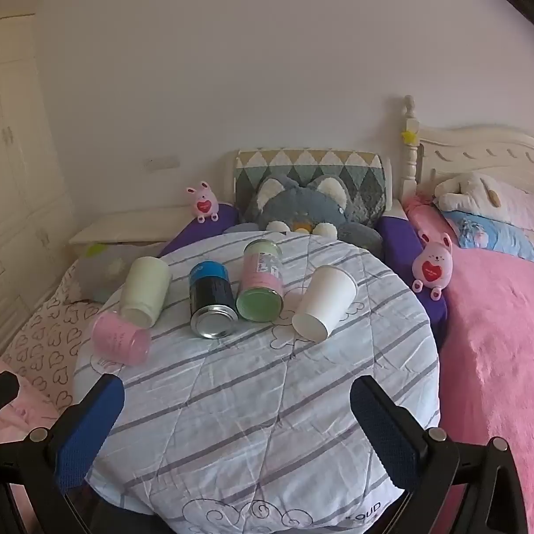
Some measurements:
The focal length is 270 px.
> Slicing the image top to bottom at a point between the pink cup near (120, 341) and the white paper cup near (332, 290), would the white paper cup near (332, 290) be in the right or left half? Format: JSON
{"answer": "right"}
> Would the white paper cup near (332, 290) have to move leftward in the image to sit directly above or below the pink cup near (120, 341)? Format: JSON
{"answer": "yes"}
